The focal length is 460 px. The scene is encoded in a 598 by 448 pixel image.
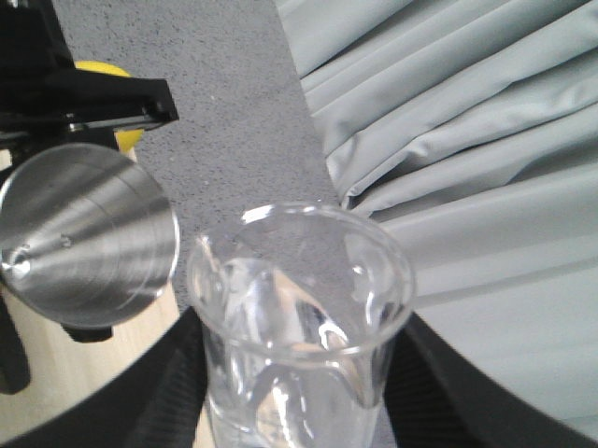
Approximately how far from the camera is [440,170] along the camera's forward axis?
537 mm

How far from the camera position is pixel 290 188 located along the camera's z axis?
54.9 centimetres

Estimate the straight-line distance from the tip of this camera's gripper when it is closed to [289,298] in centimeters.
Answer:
2.2

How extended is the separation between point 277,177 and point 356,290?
41.1cm

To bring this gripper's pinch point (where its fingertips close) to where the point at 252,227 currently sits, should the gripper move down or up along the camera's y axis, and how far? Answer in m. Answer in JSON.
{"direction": "up", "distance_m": 0.028}

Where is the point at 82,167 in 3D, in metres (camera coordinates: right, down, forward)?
(-0.056, -0.012, 0.116)

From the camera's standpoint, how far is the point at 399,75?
0.555 m

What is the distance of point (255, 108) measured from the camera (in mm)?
537

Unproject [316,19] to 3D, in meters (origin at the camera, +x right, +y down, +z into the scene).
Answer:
(0.018, -0.264, 0.621)

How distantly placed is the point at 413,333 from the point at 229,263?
0.157 ft

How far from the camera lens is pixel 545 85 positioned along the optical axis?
48.0 cm

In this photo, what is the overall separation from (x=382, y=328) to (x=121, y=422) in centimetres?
6.3

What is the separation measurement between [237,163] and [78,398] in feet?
0.895

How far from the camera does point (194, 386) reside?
3.81 inches

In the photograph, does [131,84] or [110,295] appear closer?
[110,295]

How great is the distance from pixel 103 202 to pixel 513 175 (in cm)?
48.1

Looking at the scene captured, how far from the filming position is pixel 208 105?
471 millimetres

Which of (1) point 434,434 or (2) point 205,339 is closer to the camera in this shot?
(1) point 434,434

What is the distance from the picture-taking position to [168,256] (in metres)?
0.126

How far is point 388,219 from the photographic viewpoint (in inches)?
23.60

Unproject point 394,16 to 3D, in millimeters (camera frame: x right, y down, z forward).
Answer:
(117, -252, 585)

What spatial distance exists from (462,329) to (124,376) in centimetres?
57.3

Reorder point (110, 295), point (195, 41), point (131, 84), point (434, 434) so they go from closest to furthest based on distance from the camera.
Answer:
point (434, 434), point (110, 295), point (131, 84), point (195, 41)

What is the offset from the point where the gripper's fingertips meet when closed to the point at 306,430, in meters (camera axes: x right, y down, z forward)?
(0.000, 0.024, 0.001)

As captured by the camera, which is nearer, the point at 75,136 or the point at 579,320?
the point at 75,136

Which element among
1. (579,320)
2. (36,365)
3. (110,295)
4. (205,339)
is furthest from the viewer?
(579,320)

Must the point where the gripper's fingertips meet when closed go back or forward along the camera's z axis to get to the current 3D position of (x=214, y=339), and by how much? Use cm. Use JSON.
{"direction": "back", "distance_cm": 2.2}
